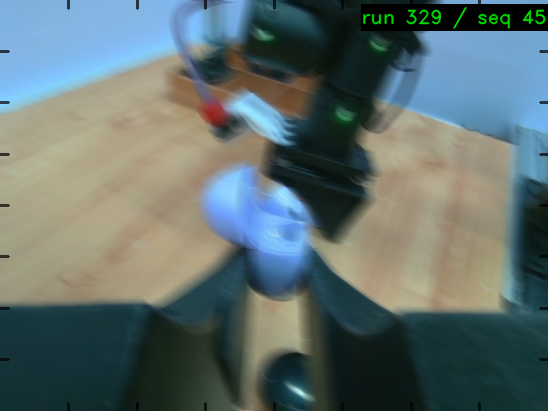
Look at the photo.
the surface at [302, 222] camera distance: 130 mm.
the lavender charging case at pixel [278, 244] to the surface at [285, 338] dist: 201 mm.
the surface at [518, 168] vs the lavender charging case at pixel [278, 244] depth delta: 420 mm.
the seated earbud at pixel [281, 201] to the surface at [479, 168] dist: 503 mm.
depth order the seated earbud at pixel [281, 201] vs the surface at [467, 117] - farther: The surface at [467, 117].
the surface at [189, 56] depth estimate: 281 mm.
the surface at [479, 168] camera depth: 520 mm.
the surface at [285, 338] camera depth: 288 mm.
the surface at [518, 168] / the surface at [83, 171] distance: 644 mm.
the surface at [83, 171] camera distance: 419 mm.
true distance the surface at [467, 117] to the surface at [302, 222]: 707 mm.
